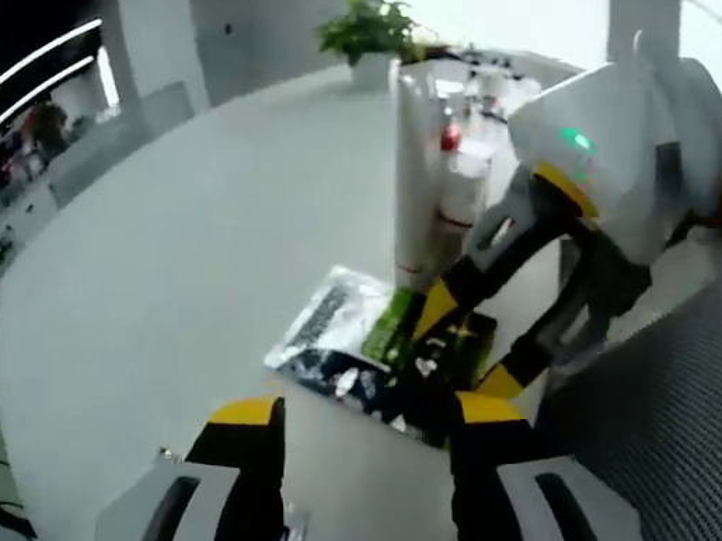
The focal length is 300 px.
Find the depth of the spot at pixel (x=173, y=439).
Answer: About 17.4cm.
please estimate depth for the spot at pixel (x=555, y=247)
Answer: Close to 29.3cm.
distance from camera to the spot at pixel (x=362, y=240)?
Answer: Maybe 31.9cm.
Along the viewing direction, how far away is the spot at pixel (x=222, y=257)?
Answer: It's roughly 31.7cm from the lens.
How far back from the lens is the spot at pixel (x=304, y=393)?
Answer: Close to 20.6cm.
Which is nearest the camera out of the spot at pixel (x=213, y=90) and the spot at pixel (x=389, y=309)?
Answer: The spot at pixel (x=389, y=309) is closer to the camera.
